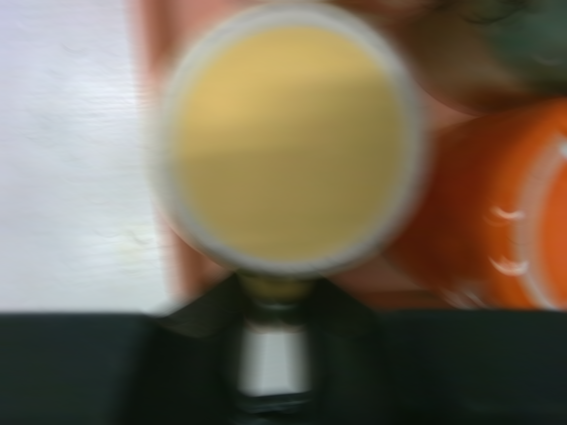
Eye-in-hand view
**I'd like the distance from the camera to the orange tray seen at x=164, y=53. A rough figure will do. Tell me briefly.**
Roughly 0.15 meters.

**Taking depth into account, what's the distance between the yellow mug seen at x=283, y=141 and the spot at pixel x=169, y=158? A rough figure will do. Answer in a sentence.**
It's about 0.03 meters.

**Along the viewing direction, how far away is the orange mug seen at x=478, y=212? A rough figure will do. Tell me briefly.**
Approximately 0.10 meters.

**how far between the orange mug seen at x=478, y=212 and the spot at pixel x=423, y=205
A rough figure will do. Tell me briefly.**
Close to 0.03 meters.

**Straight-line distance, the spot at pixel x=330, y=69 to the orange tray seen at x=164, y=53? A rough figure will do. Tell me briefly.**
Straight line: 0.10 meters.

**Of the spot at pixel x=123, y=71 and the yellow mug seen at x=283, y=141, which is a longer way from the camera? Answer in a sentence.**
The spot at pixel x=123, y=71 is the farther one.

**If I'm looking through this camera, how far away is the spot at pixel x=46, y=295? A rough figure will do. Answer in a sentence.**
I'd estimate 0.20 meters.

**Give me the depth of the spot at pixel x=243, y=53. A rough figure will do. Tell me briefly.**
Looks like 0.08 meters.

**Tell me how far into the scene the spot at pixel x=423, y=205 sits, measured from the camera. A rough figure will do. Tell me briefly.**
Around 0.13 meters.

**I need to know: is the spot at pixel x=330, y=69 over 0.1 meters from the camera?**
no

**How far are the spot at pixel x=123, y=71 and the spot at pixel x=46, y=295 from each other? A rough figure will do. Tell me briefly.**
roughly 0.13 meters

